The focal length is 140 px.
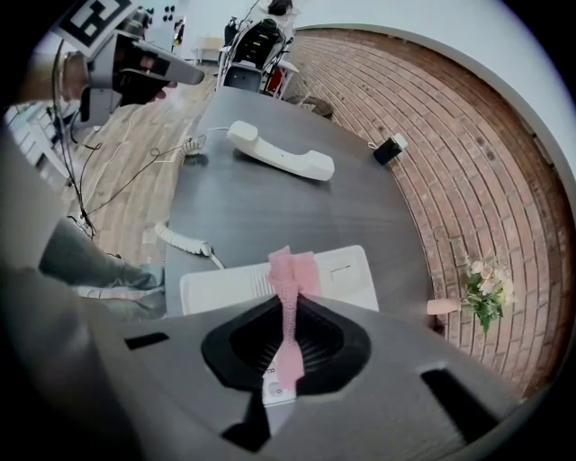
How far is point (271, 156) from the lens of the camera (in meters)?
0.224

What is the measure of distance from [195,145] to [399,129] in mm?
879

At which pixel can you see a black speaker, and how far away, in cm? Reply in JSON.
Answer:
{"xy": [388, 148], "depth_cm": 47.4}

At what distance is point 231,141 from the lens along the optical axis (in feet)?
0.618

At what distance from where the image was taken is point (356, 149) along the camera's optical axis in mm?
469

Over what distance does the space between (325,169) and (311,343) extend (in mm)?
251

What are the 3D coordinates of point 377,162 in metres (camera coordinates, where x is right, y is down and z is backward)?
(0.406, -0.291, -0.526)

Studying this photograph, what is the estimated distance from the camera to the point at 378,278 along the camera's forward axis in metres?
0.254

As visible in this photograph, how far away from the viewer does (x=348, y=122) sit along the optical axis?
791 millimetres

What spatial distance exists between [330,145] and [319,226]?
301mm

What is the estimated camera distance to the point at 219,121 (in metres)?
0.233

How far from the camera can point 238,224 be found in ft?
0.581

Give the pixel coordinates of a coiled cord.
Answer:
(180,238)

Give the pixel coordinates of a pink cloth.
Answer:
[292,269]

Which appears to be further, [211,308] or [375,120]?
[375,120]

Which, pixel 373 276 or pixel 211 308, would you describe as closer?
pixel 211 308

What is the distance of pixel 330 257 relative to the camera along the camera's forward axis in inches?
5.74

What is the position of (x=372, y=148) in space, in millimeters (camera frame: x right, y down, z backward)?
(418, -392, -567)

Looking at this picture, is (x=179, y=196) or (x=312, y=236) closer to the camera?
(x=179, y=196)

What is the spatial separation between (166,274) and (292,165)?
0.252m
